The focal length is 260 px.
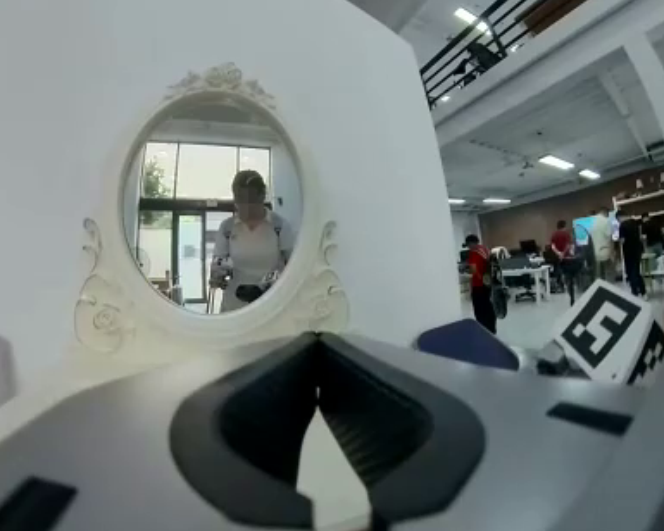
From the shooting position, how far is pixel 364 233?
73.0cm

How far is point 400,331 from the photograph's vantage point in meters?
0.790

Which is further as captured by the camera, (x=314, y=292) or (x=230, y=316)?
(x=314, y=292)

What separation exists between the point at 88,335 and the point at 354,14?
4.497ft

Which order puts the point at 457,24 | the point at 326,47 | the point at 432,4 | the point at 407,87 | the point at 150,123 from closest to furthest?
1. the point at 150,123
2. the point at 326,47
3. the point at 407,87
4. the point at 432,4
5. the point at 457,24

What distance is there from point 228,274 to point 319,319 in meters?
0.251

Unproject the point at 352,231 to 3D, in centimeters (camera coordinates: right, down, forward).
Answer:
(5.7, -9.1, 71.2)

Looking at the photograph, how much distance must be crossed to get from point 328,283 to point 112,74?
0.794 metres

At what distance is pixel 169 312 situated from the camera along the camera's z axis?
1.712 ft

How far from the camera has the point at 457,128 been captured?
2.522 metres

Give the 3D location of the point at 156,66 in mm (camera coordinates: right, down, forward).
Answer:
(-462, -496, 457)

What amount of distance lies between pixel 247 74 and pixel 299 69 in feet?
0.559

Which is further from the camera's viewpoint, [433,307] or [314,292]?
[433,307]

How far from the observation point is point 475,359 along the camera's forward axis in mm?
800

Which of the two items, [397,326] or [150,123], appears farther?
[397,326]

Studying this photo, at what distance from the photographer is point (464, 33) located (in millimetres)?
2116

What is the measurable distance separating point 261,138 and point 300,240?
295 millimetres

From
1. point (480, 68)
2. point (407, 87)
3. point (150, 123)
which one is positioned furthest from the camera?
point (480, 68)

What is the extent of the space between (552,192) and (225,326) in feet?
21.287

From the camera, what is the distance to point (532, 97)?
1735mm

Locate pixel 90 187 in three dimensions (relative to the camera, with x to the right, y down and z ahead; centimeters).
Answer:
(-53.8, -14.6, 42.5)

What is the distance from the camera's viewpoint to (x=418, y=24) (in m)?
3.184

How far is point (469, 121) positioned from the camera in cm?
236.8
